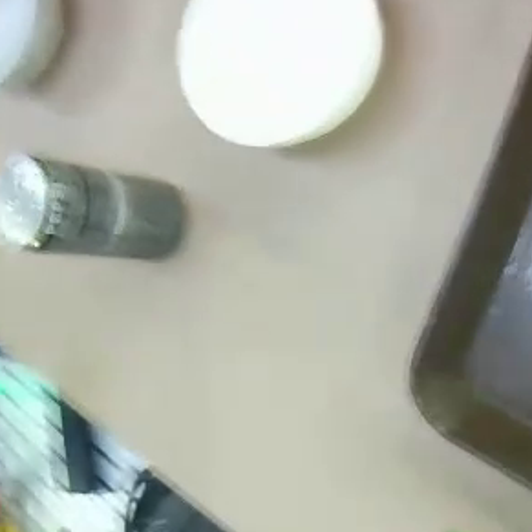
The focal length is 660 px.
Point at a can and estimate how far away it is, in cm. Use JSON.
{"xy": [88, 211], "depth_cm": 34.3}
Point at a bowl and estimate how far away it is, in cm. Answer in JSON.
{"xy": [280, 37], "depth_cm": 31.9}
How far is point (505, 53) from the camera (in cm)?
28.2
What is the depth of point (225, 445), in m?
0.403
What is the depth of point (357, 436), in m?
0.348
